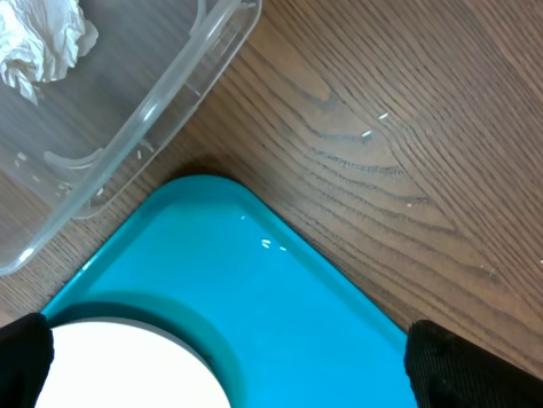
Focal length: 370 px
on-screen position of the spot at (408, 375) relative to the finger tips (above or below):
below
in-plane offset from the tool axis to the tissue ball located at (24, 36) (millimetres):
left 105, up 66
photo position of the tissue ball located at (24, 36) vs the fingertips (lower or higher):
higher
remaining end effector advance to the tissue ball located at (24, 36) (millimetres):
136
